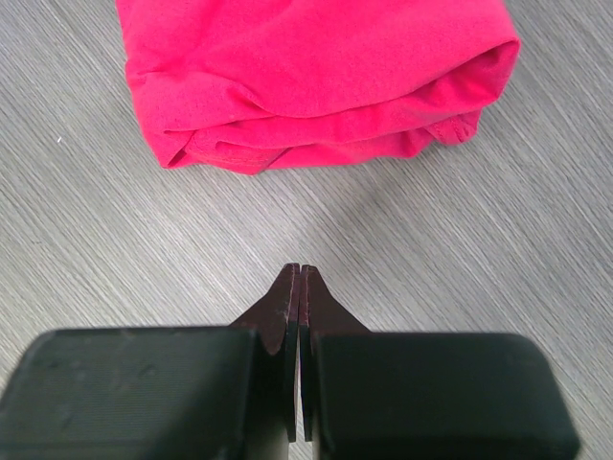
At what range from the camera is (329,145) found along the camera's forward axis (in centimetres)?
20.6

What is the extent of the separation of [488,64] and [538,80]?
0.08m

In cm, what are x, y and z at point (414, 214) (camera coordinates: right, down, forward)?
(6.5, -0.9, 23.1)

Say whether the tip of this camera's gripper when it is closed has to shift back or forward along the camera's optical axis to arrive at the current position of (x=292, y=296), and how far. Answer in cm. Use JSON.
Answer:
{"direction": "back", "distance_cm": 4.2}

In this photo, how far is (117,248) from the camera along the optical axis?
0.808 ft

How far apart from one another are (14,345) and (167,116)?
201 millimetres

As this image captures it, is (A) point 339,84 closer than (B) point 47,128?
Yes

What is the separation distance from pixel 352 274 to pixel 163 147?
13.4 centimetres

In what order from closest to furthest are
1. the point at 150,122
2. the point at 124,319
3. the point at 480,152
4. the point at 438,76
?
the point at 438,76 → the point at 150,122 → the point at 480,152 → the point at 124,319

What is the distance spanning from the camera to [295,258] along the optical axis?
0.782ft

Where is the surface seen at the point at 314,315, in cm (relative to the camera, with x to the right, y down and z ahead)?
(0.2, 2.1, 9.3)

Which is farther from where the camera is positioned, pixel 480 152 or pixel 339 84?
pixel 480 152

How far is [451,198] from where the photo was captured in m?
0.23

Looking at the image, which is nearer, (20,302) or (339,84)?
(339,84)

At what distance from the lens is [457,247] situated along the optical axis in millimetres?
231

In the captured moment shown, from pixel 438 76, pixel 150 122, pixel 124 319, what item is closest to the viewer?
pixel 438 76

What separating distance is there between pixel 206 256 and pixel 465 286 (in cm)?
16.5

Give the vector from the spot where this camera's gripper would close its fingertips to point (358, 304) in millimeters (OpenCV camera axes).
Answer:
(35, 29, 89)

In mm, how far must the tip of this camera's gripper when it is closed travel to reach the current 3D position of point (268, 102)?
92

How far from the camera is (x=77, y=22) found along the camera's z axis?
23.6 centimetres

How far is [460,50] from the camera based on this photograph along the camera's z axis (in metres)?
0.16

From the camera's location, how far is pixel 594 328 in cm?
22.9

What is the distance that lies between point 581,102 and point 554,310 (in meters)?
0.13

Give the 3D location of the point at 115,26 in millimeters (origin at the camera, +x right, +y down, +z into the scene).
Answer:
(-121, -128, 234)

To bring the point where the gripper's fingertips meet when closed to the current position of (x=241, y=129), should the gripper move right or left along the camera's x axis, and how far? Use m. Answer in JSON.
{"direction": "left", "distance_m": 0.032}

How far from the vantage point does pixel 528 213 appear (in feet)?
0.74
